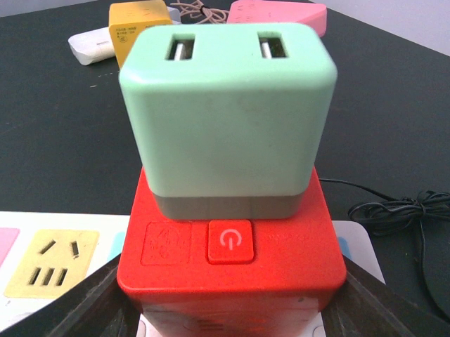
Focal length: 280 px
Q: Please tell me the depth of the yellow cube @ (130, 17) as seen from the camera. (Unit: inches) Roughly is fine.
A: Depth: 10 inches.
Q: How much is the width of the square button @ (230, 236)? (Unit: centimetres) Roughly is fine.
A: That'd be about 1 centimetre.
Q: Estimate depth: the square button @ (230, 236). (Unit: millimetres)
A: Depth: 74 millimetres.
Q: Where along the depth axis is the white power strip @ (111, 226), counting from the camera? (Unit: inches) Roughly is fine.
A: Its depth is about 6 inches.
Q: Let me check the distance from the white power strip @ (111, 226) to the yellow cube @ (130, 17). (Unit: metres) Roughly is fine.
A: About 0.21 metres apart.
